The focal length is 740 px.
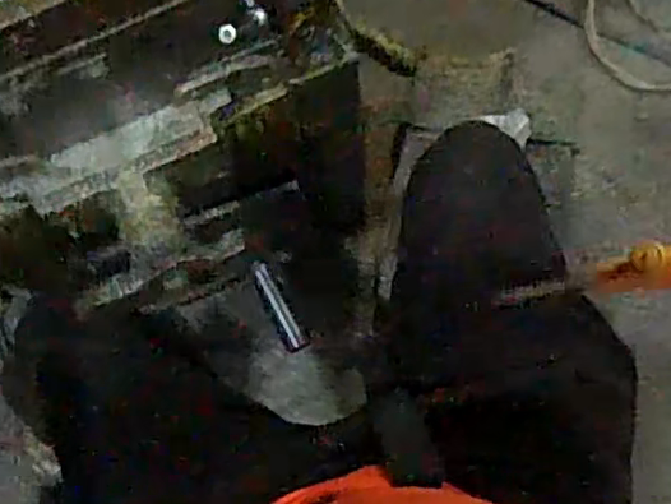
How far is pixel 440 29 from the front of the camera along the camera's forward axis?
1.433 metres

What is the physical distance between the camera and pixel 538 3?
136.9 cm

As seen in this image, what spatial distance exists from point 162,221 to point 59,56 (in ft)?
0.523

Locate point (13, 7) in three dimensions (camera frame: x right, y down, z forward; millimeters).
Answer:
(-175, -132, 400)

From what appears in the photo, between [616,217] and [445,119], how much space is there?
1.231 feet

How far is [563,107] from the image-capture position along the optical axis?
4.081 ft

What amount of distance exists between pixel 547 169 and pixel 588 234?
225 mm

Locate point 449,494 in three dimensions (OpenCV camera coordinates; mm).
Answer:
(67, 143, 433)

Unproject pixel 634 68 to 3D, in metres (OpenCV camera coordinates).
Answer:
(0.507, -0.310, 1.340)

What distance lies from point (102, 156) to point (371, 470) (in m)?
0.307

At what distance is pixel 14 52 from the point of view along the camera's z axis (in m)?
0.432

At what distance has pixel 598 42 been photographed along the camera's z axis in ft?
4.353

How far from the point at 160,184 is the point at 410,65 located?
0.772 m

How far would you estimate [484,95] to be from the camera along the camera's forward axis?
1127 millimetres

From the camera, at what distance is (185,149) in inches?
22.40

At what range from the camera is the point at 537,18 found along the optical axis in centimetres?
138.8

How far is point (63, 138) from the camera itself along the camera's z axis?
0.570 metres
